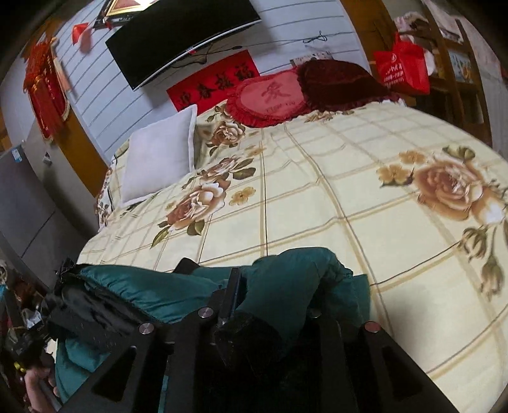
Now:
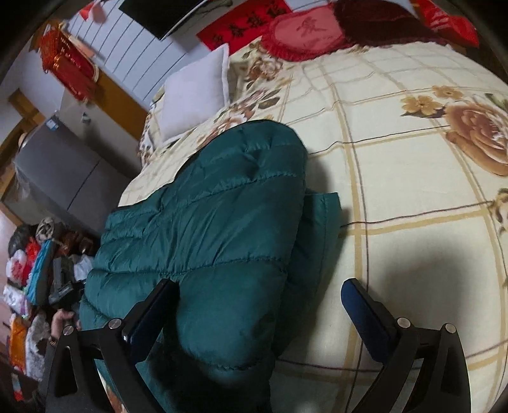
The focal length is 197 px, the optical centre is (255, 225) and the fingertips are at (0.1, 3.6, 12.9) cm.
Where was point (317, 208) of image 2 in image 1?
[352, 292]
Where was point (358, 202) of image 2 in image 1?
[366, 269]
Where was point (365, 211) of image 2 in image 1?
[373, 274]
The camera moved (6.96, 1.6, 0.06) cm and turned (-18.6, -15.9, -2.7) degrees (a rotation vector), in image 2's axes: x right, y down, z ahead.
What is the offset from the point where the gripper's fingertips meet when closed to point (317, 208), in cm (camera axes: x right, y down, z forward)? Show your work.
In image 1: (352, 292)
Lens distortion: too large to triangulate
Estimated depth ≈ 12.1 cm
Right of the camera ≈ 4.0 cm
Down from the camera ≈ -1.1 cm
From the fingertips = (right, down, depth) - fingertips = (4.0, -1.1, 12.1) - (0.1, 3.6, 12.9) = (3.9, -4.7, -0.8) cm
Between the fingers? no
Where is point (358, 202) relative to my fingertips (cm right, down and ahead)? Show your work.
In image 1: (366, 269)
Lens distortion: too large to triangulate
Estimated depth ≈ 13.6 cm
Right of the camera ≈ 7.9 cm
Down from the camera ≈ -1.8 cm
From the fingertips = (right, down, depth) - fingertips = (7.9, -1.8, 13.6) - (0.1, 3.6, 12.9) = (7.8, -5.4, 0.7) cm
Between the fingers? no
